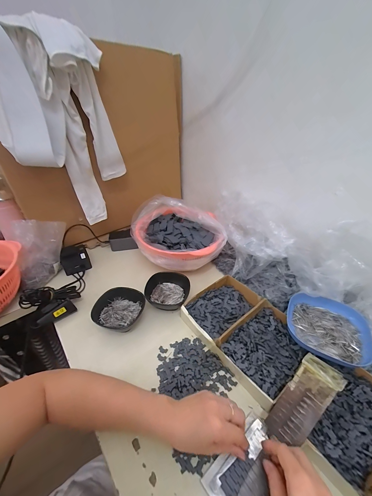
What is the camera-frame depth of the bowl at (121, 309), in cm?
48.1
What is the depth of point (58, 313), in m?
0.464
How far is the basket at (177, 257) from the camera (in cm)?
61.7
